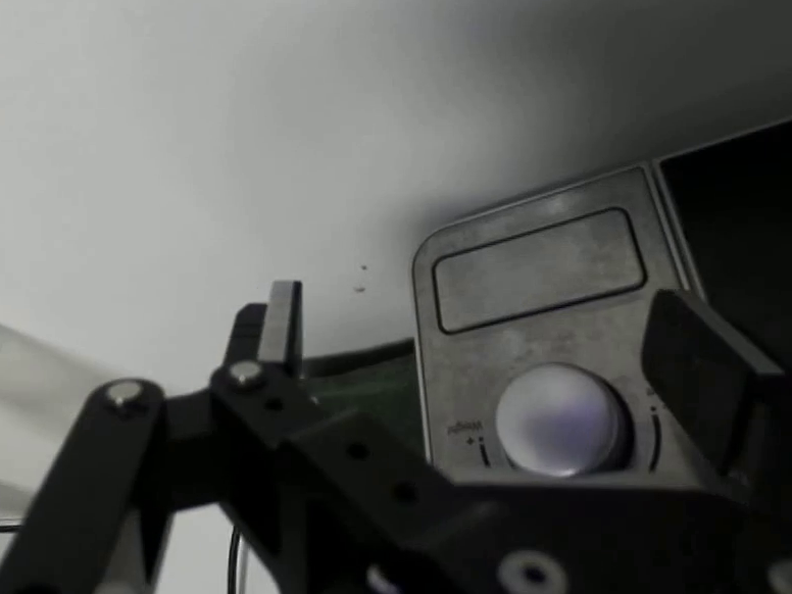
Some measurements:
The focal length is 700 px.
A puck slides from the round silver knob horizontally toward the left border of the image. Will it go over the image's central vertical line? Yes
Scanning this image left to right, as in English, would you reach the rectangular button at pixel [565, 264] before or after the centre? After
